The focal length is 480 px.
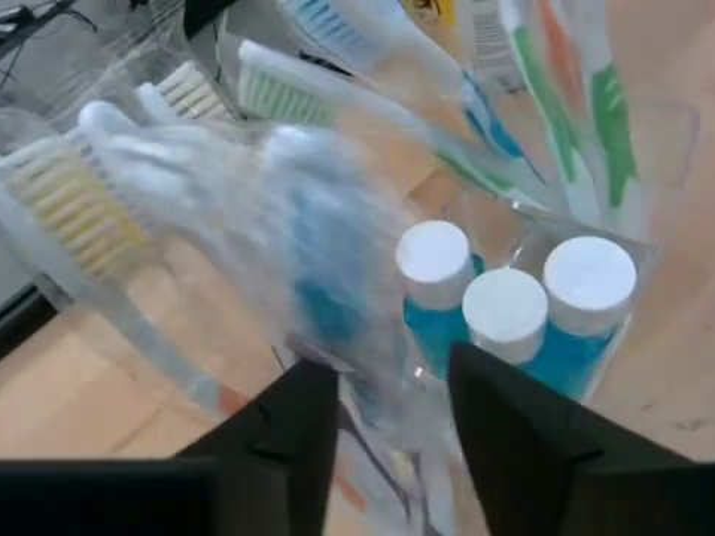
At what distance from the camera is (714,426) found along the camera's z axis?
0.183 meters

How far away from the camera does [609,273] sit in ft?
0.412

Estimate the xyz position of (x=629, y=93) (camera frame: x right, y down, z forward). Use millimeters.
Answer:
(152, -98, 272)

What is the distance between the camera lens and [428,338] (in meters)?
0.143

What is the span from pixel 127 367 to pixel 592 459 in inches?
10.78

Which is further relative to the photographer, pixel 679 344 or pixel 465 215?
pixel 465 215

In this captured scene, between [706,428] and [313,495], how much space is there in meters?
0.180

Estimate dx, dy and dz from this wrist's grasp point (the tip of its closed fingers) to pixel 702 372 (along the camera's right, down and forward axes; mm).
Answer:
(130, 22, 84)

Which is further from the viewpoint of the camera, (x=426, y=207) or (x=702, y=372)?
(x=426, y=207)

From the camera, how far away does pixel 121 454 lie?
0.249 metres

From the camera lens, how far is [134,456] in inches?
9.73

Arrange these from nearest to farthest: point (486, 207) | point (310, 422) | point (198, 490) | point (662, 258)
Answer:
1. point (198, 490)
2. point (310, 422)
3. point (662, 258)
4. point (486, 207)

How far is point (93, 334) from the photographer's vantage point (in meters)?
0.296

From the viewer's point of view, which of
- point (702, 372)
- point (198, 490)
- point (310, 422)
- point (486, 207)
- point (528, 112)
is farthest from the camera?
point (528, 112)

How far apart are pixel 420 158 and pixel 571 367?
182mm

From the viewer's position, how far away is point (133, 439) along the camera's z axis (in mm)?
251

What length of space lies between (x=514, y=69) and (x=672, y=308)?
6.21 inches

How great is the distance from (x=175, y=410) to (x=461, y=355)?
20.3 cm

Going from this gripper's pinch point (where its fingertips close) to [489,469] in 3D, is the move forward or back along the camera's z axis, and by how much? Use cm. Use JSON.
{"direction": "back", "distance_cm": 2.6}

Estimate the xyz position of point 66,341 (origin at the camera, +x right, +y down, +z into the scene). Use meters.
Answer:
(-0.185, 0.047, 0.299)

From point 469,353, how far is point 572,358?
5.1 centimetres

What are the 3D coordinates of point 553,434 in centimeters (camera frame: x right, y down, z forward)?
(2.6, 2.2, 6.5)

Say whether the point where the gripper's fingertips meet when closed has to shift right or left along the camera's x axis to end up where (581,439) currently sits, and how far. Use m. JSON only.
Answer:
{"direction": "right", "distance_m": 0.022}

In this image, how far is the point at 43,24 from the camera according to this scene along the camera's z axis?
217.2 centimetres

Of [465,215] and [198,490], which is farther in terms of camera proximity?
[465,215]

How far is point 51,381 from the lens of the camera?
0.939 ft

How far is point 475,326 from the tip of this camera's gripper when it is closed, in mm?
31
